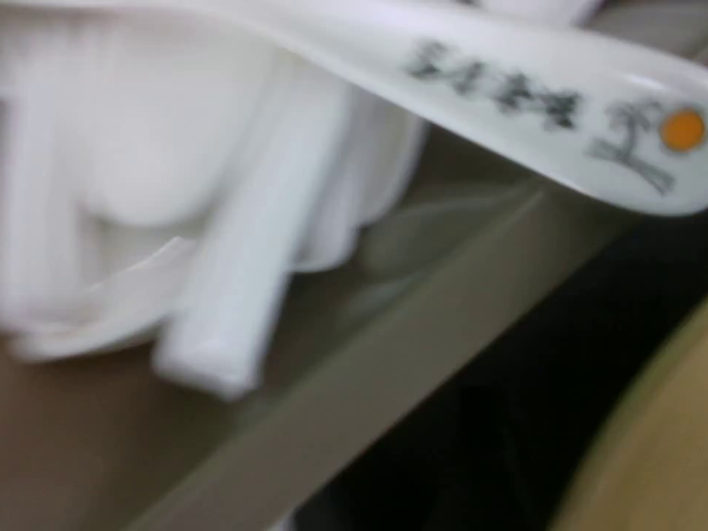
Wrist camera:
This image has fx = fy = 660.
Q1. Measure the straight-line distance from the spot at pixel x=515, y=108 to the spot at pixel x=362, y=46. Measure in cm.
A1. 2.5 cm

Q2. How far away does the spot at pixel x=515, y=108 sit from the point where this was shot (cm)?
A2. 9.3 cm

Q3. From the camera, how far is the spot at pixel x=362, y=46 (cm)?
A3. 10.0 cm

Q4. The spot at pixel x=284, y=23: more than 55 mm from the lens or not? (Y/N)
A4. Y

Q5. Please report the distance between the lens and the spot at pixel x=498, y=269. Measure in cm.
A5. 9.7 cm

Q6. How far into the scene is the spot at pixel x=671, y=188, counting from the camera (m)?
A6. 0.088 m

